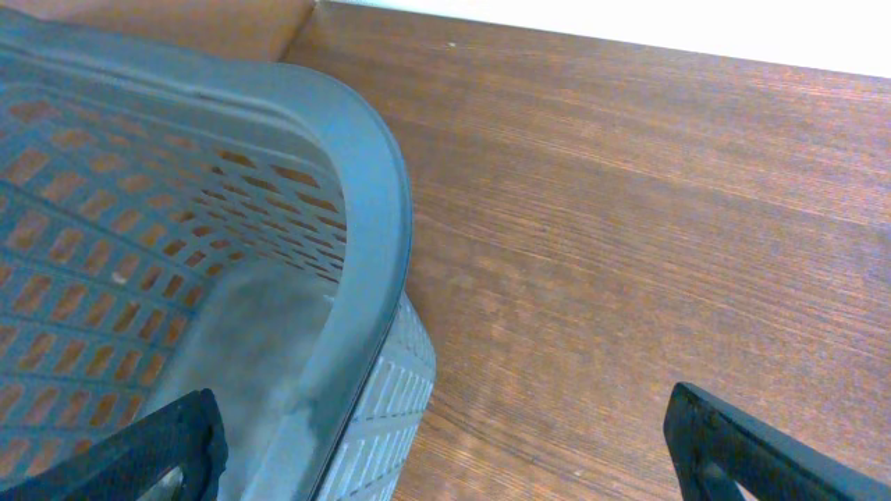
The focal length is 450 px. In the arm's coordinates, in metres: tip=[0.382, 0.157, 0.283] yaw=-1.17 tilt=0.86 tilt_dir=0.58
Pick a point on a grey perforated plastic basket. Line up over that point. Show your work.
Grey perforated plastic basket: at (205, 201)
Spot straight below the gripper: (522, 429)
Offset right in the picture ≈ -0.196 m
Offset up in the picture ≈ 0.142 m
Picture right, in the arm's axes = (cos(yaw), sin(yaw)) = (cos(-1.17), sin(-1.17)) = (0.390, -0.921)
Picture up, in the arm's axes = (-sin(yaw), cos(yaw)) = (0.921, 0.390)
Move = offset right × picture right + offset up × picture up = -0.196 × (0.390, -0.921) + 0.142 × (0.921, 0.390) = (0.054, 0.236) m
New position = tip + move = (0.382, 0.157) + (0.054, 0.236) = (0.436, 0.393) m
Length of the move = √(0.054² + 0.236²) = 0.242 m
Lined up before the move (within 0.02 m)? 0.242 ≥ 0.02, so no
